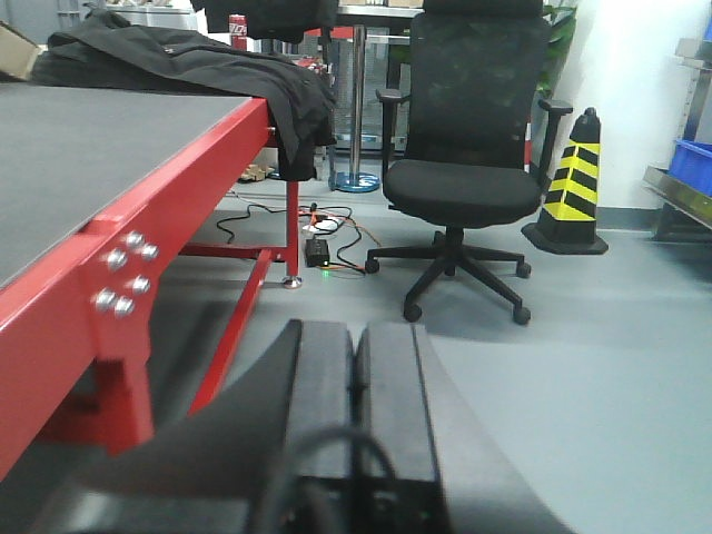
distance camera the point at [497, 409]
No need to be exact.
=> 1.5m
What depth would a depth sensor at the camera report for the black jacket seen at [199, 61]? No need to be exact.
=> 1.3m
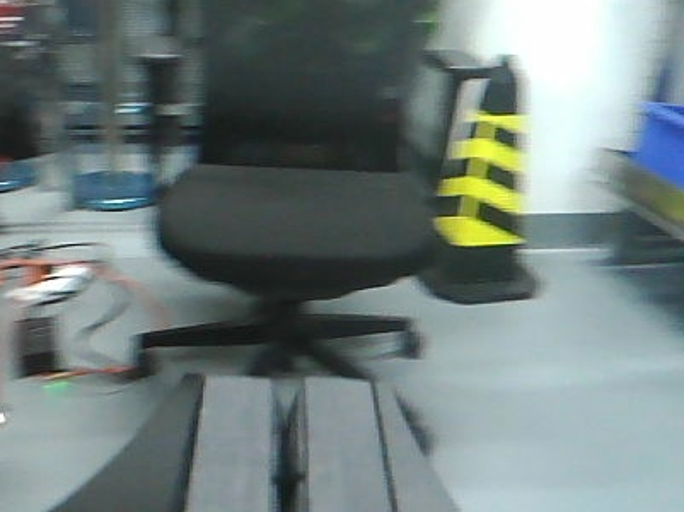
distance camera the point at [551, 162]
No need to be exact.
=> 2.5m
What depth would a depth sensor at the camera report for the black office chair seen at [295, 217]? No need to be exact.
=> 1.4m
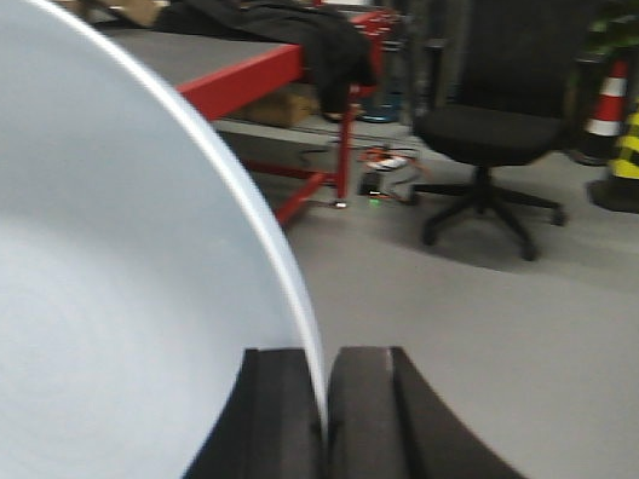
distance camera the point at [281, 10]
No need to be exact.
=> 2.0m
What depth would a depth sensor at the camera report for the point at [553, 289]? No need to be exact.
=> 2.1m
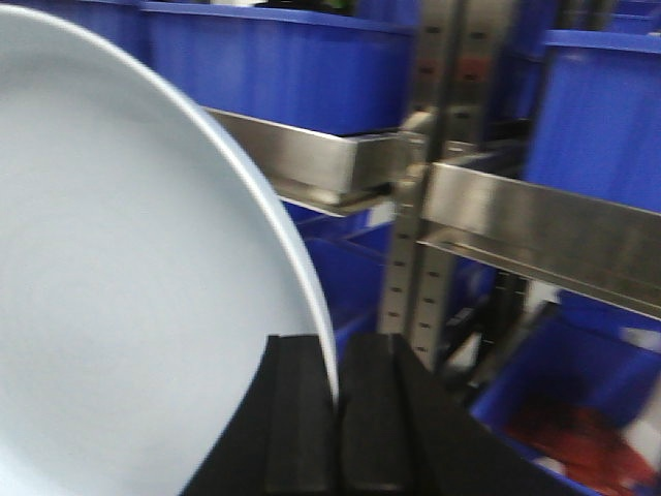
distance camera the point at [587, 334]
No need to be exact.
=> 1.1m
